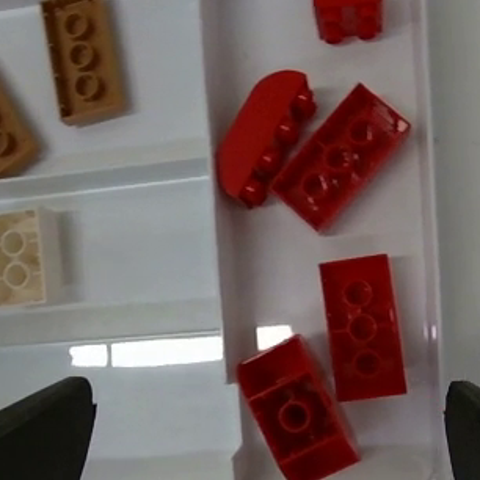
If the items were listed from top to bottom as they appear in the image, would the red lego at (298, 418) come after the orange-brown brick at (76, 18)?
yes

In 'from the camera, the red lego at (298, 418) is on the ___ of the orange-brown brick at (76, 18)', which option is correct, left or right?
right

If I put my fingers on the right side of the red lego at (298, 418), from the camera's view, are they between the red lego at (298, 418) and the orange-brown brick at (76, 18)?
no

